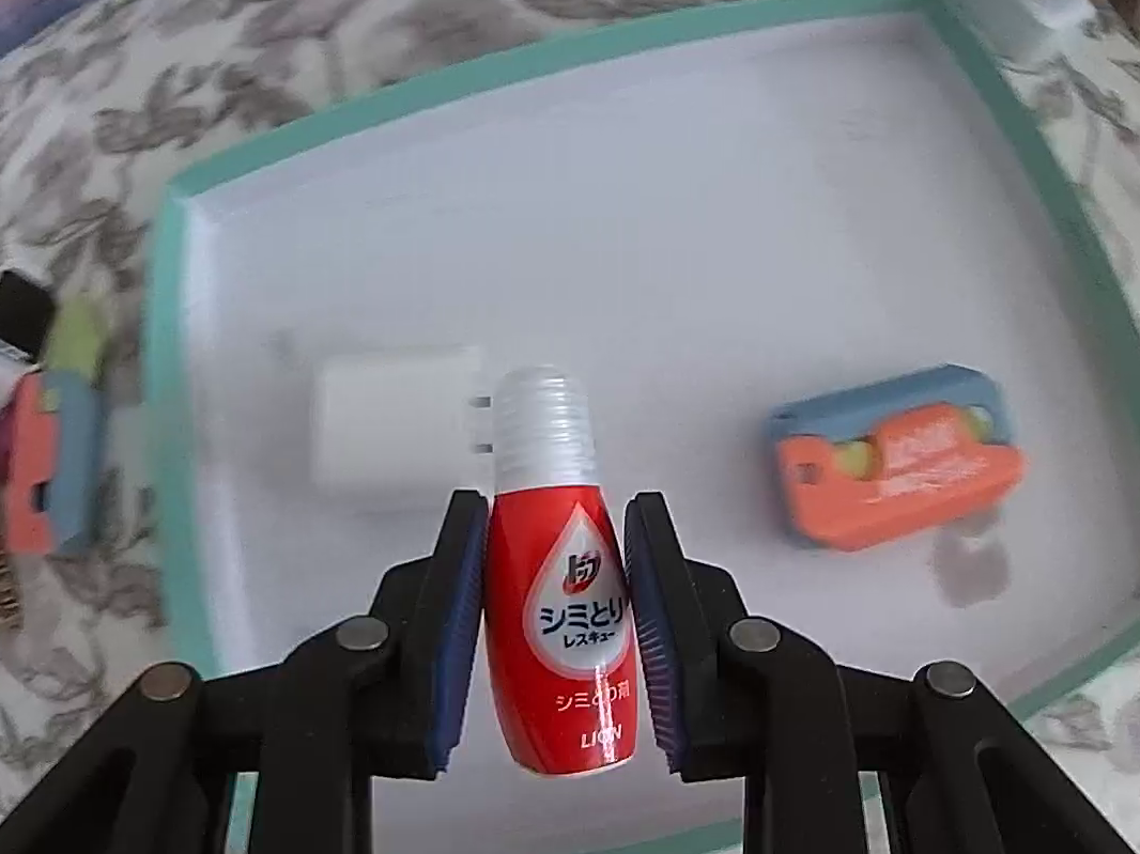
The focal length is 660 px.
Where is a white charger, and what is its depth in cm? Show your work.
Location: (393, 429)
Opposite edges: (392, 353), (405, 507)
Apparent span = sqrt((405 - 392)**2 + (507 - 353)**2) = 155 px
Real span ~ 4.0 cm
Distance = focal length * real span / apparent span = 660 * 4.0 / 155 = 17.0 cm
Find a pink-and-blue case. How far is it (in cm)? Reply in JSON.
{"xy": [50, 461], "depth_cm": 18.5}
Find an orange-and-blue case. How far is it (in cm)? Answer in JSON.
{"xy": [900, 461], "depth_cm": 14.8}
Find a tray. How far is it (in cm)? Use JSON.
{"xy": [163, 397], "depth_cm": 17.7}
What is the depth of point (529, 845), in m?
0.146
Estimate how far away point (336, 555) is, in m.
0.180
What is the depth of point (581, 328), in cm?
19.4
